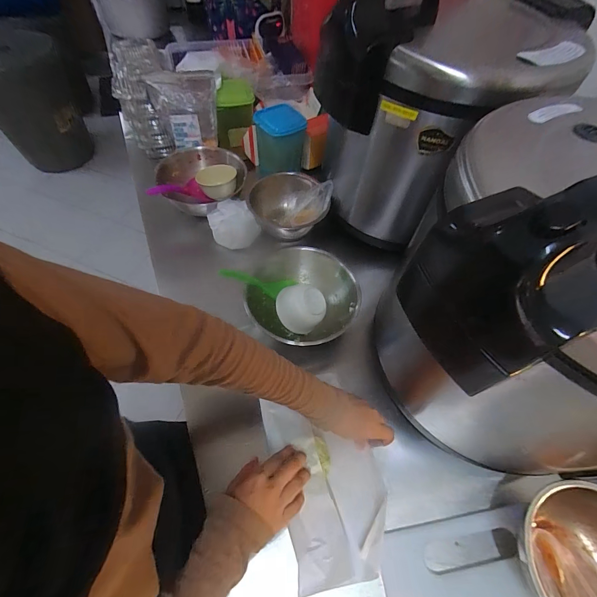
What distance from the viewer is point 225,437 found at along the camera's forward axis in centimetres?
64.6

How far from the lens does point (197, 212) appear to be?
0.68 m

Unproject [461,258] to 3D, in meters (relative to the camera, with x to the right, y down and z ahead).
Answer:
(0.142, -0.034, 0.274)

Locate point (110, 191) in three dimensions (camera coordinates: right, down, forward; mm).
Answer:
(-1209, -688, 2037)

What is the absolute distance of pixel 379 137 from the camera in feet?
1.92

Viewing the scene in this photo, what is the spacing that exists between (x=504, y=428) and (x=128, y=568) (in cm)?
41.4

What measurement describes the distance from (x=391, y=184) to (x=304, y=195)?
0.562 feet

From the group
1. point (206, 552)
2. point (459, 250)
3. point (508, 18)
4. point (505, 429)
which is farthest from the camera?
point (508, 18)

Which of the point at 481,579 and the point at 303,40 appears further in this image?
the point at 303,40

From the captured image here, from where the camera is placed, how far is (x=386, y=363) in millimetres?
546

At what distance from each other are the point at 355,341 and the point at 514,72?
0.46 meters

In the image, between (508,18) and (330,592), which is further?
(508,18)

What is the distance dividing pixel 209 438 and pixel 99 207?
192.3cm

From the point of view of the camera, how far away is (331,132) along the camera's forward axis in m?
0.75

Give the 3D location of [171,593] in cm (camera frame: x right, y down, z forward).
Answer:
(-12.1, 28.3, 30.3)

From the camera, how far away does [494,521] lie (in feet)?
1.43

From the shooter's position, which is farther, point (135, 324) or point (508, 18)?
point (508, 18)

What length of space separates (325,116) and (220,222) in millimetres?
369

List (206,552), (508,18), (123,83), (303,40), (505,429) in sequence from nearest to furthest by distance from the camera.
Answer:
(206,552) < (505,429) < (508,18) < (123,83) < (303,40)

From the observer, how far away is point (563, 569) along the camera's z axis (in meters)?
0.35

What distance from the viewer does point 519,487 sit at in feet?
1.74

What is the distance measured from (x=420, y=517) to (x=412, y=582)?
0.07 meters

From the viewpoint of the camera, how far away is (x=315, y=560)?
0.37 m
